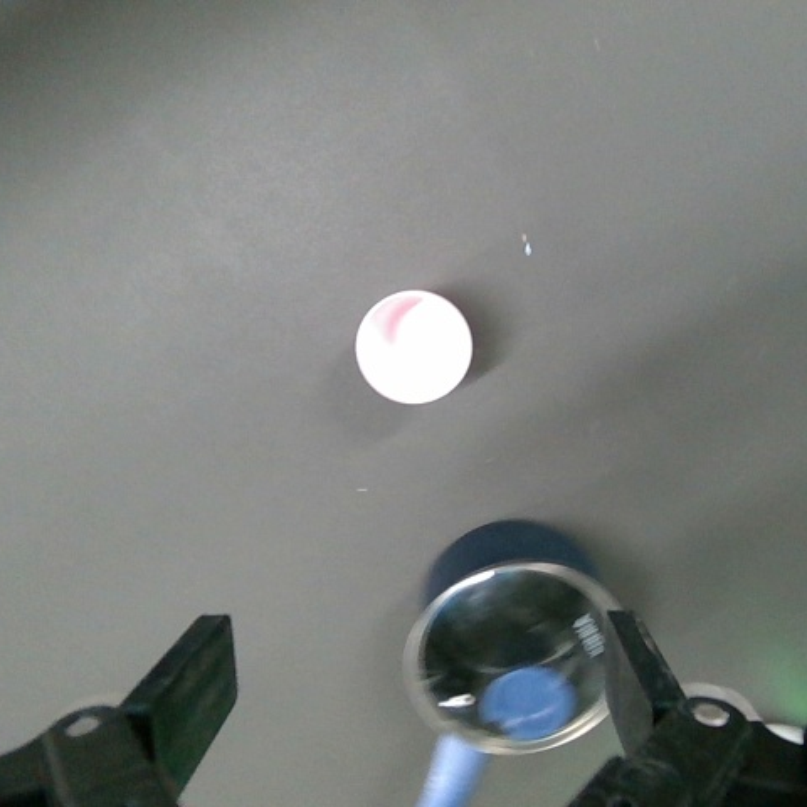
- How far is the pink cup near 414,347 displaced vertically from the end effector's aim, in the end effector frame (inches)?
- That's 3 inches up, gripper frame.
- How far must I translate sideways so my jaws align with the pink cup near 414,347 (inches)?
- Roughly 1 inch left.
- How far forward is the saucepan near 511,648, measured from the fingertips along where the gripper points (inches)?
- About 14 inches along the axis.
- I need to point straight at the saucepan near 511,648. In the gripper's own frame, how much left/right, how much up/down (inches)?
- The gripper should go 2 inches right and 6 inches down.
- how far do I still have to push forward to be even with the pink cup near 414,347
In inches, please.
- Roughly 12 inches.
